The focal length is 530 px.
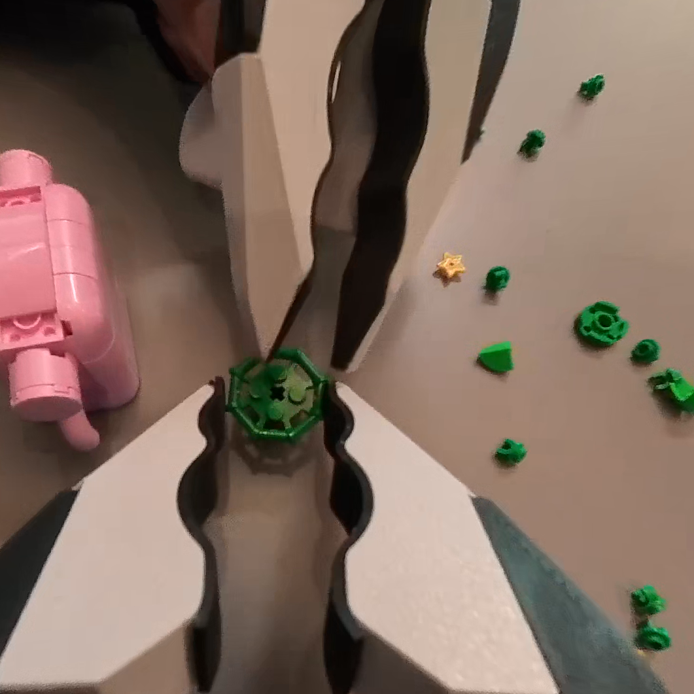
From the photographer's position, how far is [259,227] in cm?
12.3

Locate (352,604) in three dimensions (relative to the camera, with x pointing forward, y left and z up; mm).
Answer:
(69, -1, -36)

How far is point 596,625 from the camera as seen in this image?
2.78 inches

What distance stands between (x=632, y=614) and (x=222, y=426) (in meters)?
0.132

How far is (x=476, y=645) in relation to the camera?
65 millimetres

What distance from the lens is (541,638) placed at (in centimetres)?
6.7

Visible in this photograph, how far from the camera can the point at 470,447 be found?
17.3 cm

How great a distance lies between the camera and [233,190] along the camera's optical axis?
4.89 inches

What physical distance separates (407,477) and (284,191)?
0.067 meters

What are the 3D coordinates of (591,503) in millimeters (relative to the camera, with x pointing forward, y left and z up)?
(170, -75, -51)

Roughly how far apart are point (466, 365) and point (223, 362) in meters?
0.082

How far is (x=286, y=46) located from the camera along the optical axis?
0.118m

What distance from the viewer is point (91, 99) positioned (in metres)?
0.217

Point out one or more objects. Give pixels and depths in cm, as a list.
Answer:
- green web (276, 396): 14.9 cm
